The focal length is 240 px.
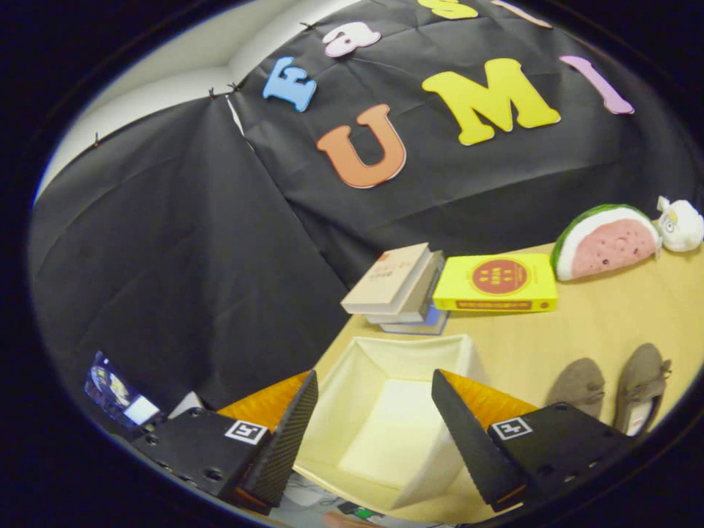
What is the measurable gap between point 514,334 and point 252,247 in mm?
954

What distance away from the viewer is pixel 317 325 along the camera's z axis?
1018 mm

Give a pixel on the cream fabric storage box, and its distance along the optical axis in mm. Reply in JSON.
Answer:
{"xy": [410, 352], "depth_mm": 300}

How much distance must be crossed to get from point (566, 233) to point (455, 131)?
1.580 feet

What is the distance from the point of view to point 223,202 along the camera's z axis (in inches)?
34.46

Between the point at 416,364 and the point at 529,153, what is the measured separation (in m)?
0.728

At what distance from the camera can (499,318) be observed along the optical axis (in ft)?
1.365

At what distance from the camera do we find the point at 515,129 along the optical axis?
1.515ft

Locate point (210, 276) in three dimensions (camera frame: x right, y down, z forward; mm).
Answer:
(-568, 51, 814)

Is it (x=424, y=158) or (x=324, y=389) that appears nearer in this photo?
(x=324, y=389)

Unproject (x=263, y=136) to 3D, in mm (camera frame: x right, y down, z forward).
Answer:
(-435, -676, 892)

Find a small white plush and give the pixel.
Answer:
[681, 226]

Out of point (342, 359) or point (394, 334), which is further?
point (394, 334)

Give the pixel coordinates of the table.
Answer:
(608, 315)

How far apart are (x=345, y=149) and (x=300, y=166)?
224 millimetres

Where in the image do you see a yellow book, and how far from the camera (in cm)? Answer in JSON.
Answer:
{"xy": [496, 282], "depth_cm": 43.3}

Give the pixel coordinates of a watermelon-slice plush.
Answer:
(604, 242)

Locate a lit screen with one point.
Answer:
[116, 396]

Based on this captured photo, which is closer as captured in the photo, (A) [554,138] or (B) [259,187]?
(A) [554,138]

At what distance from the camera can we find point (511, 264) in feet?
1.506

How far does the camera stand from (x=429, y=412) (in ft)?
0.936

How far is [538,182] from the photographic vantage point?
51.2 cm

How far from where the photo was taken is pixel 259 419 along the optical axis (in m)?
0.078
